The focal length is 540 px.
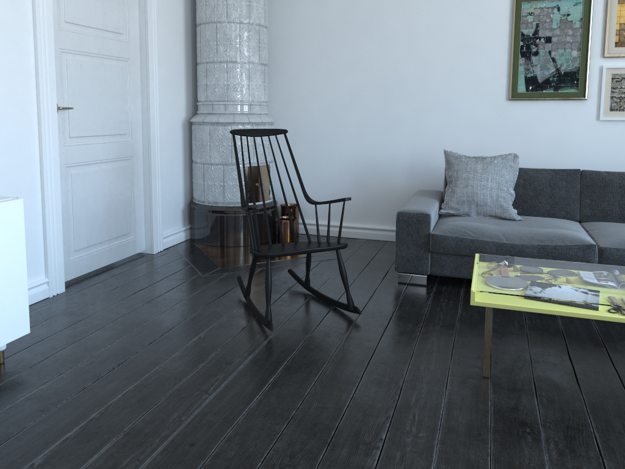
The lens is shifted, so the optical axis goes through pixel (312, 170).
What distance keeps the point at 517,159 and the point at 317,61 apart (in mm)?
1887

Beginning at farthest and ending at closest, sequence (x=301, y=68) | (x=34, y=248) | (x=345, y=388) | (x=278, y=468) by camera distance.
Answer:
(x=301, y=68)
(x=34, y=248)
(x=345, y=388)
(x=278, y=468)

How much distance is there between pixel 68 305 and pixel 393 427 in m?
2.06

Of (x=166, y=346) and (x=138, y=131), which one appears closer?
(x=166, y=346)

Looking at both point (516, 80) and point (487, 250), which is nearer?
point (487, 250)

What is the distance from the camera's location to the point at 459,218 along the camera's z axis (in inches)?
145

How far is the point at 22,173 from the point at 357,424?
2.28 m

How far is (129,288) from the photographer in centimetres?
338

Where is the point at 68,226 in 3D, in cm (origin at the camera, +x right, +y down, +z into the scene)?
(-156, 36, 344)

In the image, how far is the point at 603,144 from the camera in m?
4.08

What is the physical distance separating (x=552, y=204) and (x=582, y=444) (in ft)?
7.42

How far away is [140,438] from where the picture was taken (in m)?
1.84

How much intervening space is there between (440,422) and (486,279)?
9.12 m

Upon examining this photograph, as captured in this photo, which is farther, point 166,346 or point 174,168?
point 174,168

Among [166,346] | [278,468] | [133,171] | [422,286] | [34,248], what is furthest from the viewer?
[133,171]

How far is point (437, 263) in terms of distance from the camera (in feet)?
11.2

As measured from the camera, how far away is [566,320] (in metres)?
2.92

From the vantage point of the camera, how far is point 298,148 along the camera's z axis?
487 cm

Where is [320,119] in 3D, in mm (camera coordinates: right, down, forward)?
(68, -448, 4780)

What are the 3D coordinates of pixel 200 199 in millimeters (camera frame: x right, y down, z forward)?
(-939, 248, 4506)

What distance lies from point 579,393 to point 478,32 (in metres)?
2.93

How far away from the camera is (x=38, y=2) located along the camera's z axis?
9.96ft

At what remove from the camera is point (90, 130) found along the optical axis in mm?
3592
